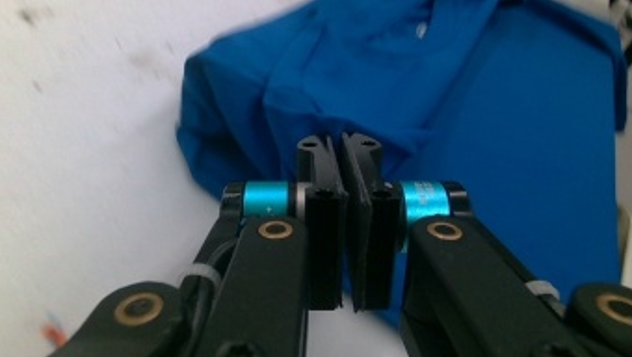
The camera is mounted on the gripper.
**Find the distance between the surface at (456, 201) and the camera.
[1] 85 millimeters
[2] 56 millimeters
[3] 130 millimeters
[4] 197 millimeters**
[1]

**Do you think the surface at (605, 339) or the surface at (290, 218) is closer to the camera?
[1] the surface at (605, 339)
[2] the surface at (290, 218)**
[1]

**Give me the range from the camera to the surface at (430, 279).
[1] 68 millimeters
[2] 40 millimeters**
[1]

